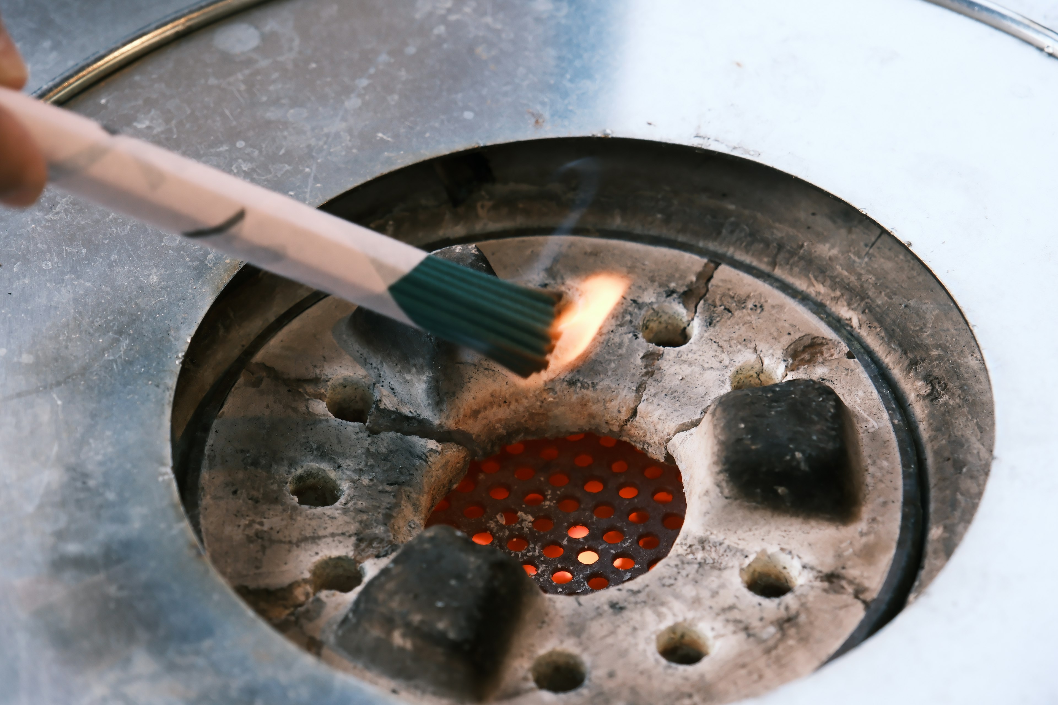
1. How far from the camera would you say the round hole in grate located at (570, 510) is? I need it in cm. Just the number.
35.2
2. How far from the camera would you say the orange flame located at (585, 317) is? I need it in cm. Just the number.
35.5
